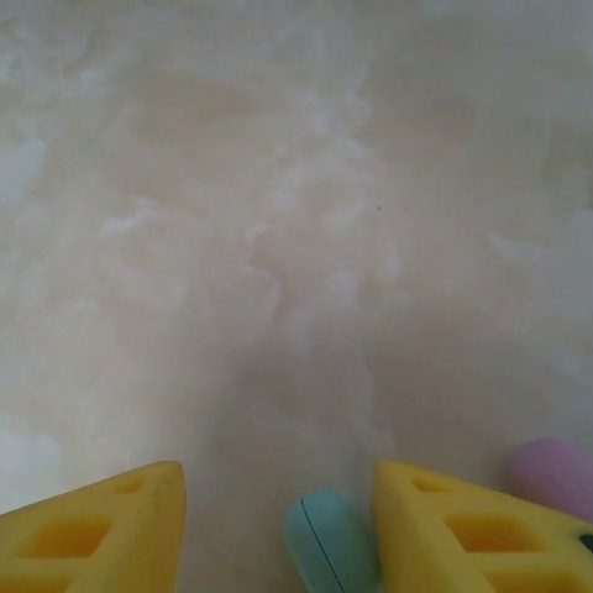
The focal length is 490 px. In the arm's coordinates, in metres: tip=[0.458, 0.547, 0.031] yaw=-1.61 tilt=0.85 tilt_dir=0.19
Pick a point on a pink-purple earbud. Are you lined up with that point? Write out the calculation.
Pink-purple earbud: at (571, 486)
Spot straight below the gripper: (293, 486)
Error right in the image ≈ 0.051 m
Error up in the image ≈ -0.001 m
Image right, in the arm's axes = (cos(yaw), sin(yaw)) = (cos(-1.61), sin(-1.61)) = (-0.039, -0.999)
Image up, in the arm's axes = (-sin(yaw), cos(yaw)) = (0.999, -0.039)
Move = error right × image right + error up × image up = 0.051 × (-0.039, -0.999) + (-0.001) × (0.999, -0.039) = (-0.003, -0.051) m
New position = tip + move = (0.458, 0.547) + (-0.003, -0.051) = (0.455, 0.496) m
Distance to move = √((-0.003)² + (-0.051)²) = 0.051 m
Lined up (within 0.02 m)? 0.051 ≥ 0.02, so no
